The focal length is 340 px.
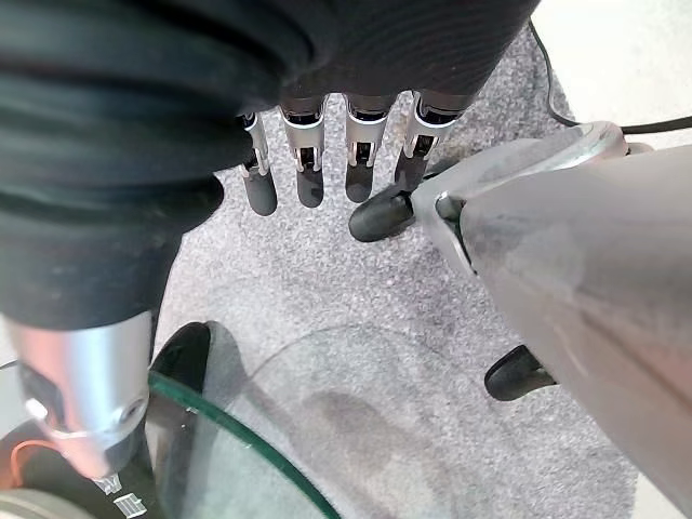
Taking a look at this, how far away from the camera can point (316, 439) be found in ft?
2.360

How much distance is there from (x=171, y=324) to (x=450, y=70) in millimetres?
738

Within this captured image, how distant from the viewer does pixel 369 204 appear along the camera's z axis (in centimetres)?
54.4

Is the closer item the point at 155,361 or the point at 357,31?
the point at 357,31

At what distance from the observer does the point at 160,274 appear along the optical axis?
6.8 cm

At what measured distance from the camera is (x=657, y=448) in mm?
82

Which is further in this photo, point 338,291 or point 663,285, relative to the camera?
point 338,291

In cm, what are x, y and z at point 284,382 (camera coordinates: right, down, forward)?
(-9.0, 21.0, 69.3)

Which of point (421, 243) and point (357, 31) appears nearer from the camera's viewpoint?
point (357, 31)

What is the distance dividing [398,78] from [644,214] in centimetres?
7.8

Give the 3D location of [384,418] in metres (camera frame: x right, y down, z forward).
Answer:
(0.106, 0.275, 0.673)

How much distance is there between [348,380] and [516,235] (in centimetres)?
56.9

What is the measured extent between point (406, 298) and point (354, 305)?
0.092 m

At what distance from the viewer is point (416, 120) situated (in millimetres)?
121

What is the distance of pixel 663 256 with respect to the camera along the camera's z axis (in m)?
0.080

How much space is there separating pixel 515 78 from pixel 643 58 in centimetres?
16.8

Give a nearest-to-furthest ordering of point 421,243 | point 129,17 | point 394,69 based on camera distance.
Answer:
point 129,17
point 394,69
point 421,243

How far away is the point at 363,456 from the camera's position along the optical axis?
27.90 inches

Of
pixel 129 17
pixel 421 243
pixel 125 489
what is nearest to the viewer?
pixel 129 17

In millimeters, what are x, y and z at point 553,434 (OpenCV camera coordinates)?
(398, 279, 619)

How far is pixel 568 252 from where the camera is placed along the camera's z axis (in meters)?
0.107

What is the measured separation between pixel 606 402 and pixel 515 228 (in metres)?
0.070

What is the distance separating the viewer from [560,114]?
0.494 m
